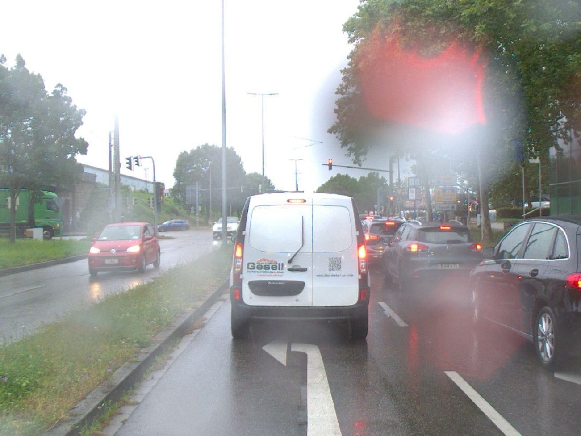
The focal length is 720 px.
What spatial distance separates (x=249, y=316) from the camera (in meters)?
8.67

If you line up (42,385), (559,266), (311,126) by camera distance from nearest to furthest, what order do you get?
(42,385)
(559,266)
(311,126)

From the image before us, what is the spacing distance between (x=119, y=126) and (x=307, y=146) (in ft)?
163

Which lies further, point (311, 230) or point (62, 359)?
point (311, 230)

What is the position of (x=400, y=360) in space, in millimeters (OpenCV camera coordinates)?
(1240, 1526, 8081)

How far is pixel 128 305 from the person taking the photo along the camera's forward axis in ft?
36.0

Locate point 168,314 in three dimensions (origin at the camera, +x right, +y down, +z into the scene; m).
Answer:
(-1.67, 1.25, 9.92)

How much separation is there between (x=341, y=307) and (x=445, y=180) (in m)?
39.2

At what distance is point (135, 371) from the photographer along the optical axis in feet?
21.7

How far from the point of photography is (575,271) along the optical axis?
22.5 feet

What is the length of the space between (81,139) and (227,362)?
104 feet

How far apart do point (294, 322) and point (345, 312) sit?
0.62 meters

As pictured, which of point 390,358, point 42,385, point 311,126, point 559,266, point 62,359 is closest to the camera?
point 42,385

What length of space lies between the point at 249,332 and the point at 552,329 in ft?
11.4

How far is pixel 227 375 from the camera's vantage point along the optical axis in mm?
8536

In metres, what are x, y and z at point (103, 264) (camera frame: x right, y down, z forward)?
(-5.63, 1.32, 21.92)

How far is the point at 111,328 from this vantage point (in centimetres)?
805

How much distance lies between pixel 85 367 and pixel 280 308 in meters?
2.94

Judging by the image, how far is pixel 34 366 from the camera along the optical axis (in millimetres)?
5927

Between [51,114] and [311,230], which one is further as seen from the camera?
[51,114]

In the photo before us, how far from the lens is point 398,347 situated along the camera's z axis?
8.54 meters

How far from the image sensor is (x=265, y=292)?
865 centimetres

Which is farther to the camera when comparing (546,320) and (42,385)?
(546,320)
